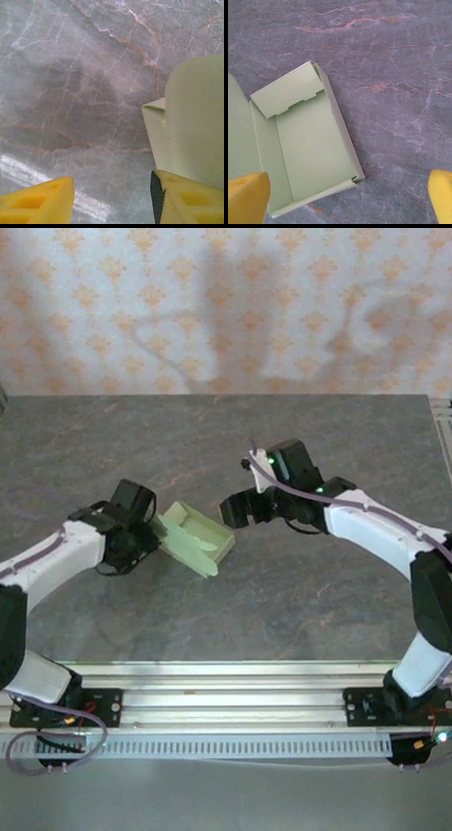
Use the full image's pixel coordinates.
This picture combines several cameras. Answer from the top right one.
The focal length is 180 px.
Prompt: Which way should I jog the tool to line it up with the pale yellow-green thin card box seen at 313,144, left or right? Answer in a sentence.
Response: To grasp the pale yellow-green thin card box seen at 313,144, the jaws have to slide left.

Prompt: How deep is the pale yellow-green thin card box seen at 313,144 relative to the fingertips, in the gripper's pointing direction? Round it. Answer in a sentence.
Response: Counting only the direction the gripper points, the pale yellow-green thin card box seen at 313,144 is ahead of the jaw tips by 5 inches.

